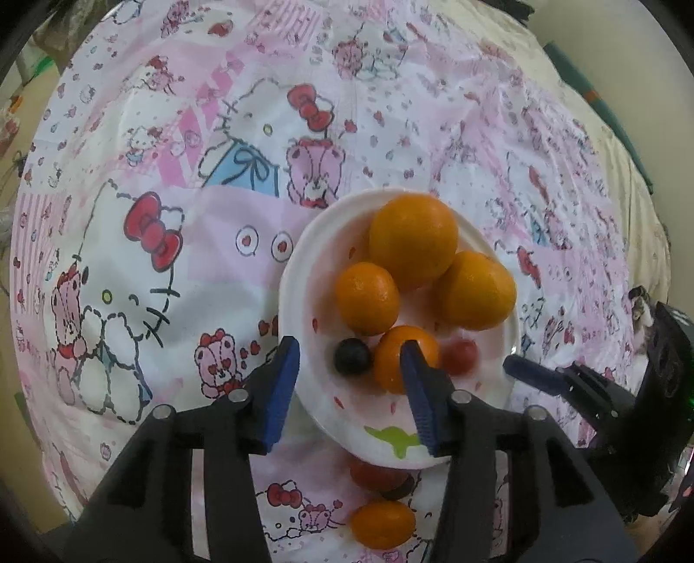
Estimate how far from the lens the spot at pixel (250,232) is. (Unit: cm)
about 14.9 centimeters
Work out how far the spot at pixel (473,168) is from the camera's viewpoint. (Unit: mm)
about 251 millimeters
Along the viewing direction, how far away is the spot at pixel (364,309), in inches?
about 5.7 inches
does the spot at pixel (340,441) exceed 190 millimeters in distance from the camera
no
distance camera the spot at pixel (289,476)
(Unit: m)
about 0.130 meters
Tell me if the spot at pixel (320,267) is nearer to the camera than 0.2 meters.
yes
